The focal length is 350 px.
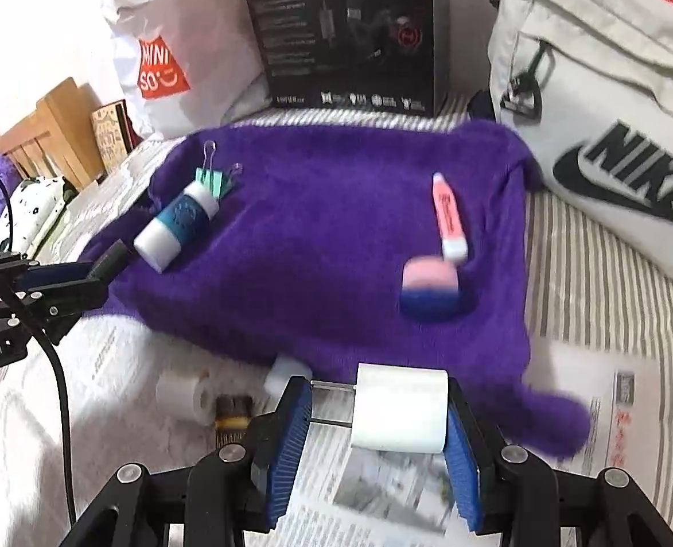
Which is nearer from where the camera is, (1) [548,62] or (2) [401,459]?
(2) [401,459]

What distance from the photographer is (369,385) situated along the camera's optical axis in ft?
0.355

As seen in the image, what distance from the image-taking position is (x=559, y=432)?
0.132 metres

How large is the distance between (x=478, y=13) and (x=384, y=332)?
365 millimetres

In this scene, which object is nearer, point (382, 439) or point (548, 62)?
point (382, 439)

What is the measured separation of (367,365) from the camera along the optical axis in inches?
4.46

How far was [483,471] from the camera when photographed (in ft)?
0.223

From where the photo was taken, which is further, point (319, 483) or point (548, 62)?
point (548, 62)

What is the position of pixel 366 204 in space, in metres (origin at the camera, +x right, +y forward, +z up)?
(0.023, 0.275, 0.055)

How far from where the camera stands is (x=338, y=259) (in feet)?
0.805

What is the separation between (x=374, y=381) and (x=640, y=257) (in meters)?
0.254

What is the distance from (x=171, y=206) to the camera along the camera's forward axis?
0.268 metres

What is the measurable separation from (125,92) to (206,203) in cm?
32.1

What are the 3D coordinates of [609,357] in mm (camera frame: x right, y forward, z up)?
(162, 160, -49)

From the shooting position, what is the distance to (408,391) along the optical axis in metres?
0.106

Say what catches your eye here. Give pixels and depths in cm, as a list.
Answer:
- pink pen (450, 216): 23.7 cm
- purple towel (338, 262): 24.4 cm
- white charger plug (401, 411): 10.3 cm

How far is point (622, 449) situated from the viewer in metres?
0.127

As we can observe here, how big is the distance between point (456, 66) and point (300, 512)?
0.473 m
